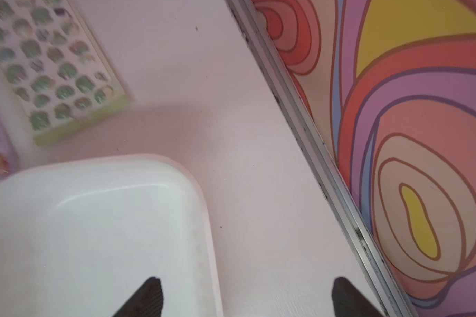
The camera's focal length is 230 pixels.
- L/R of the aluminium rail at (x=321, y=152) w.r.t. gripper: right
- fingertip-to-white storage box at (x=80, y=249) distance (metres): 0.203
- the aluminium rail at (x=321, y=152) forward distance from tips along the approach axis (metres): 0.241
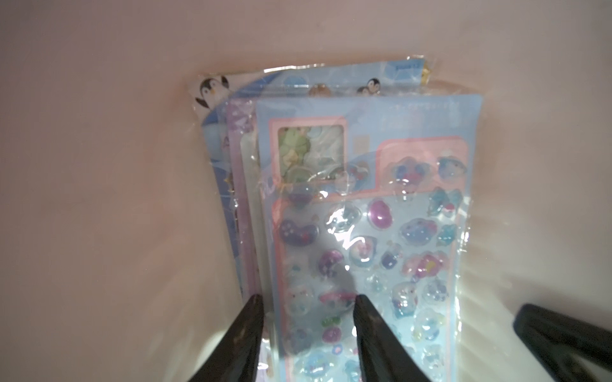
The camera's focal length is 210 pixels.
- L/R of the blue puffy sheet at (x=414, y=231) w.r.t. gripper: right
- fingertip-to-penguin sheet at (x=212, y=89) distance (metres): 0.097
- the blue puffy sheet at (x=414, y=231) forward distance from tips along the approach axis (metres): 0.026
